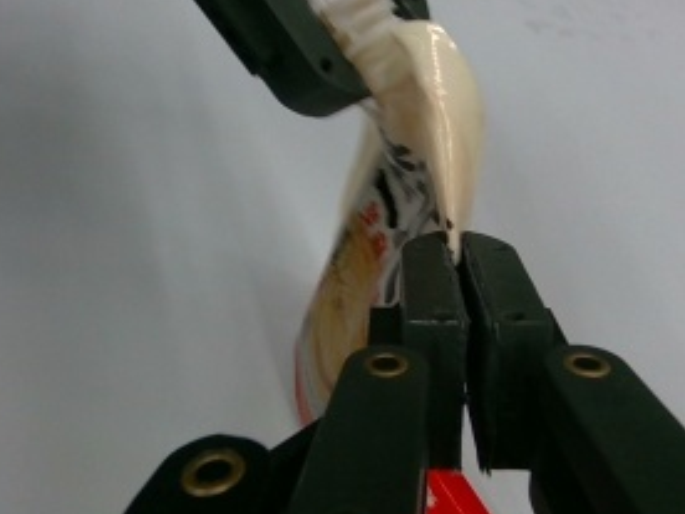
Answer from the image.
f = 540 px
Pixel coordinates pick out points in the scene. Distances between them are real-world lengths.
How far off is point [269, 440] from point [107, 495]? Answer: About 5.7 cm
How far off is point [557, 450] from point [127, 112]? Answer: About 27.2 cm
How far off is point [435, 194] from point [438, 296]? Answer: About 2.5 cm
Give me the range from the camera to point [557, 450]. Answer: About 6.8 cm
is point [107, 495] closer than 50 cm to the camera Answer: Yes
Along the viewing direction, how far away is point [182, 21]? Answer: About 31.7 cm
